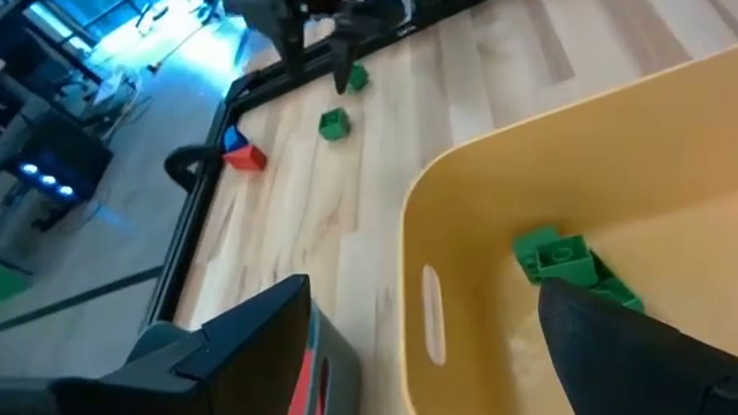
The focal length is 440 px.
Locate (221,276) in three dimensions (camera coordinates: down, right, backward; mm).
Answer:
(82, -173, -519)

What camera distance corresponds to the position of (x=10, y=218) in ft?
10.66

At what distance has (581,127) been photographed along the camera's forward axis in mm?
259

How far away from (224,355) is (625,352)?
0.215 ft

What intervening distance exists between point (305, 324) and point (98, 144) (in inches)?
156.08

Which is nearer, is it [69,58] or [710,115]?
[710,115]

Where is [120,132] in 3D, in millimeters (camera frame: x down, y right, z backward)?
(-618, -2061, -3715)

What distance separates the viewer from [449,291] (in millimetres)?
281

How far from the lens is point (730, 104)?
9.41 inches

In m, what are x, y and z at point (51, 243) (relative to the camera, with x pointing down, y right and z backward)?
(0.247, -2.168, -3.050)

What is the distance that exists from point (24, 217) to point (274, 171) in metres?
3.67

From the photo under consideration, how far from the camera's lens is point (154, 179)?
2847 mm

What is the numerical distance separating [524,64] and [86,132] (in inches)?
148.60

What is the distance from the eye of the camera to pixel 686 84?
23.3cm

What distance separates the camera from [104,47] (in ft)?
13.90

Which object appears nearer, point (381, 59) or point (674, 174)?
point (674, 174)

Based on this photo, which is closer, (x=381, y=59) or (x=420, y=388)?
(x=420, y=388)

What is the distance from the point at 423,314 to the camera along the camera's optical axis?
0.780 ft

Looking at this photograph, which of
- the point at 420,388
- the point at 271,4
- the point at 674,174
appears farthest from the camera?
the point at 271,4

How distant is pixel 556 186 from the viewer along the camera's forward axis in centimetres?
29.2

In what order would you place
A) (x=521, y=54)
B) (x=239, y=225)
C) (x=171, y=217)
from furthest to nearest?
(x=171, y=217) → (x=239, y=225) → (x=521, y=54)

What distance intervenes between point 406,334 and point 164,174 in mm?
2912

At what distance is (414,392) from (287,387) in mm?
127
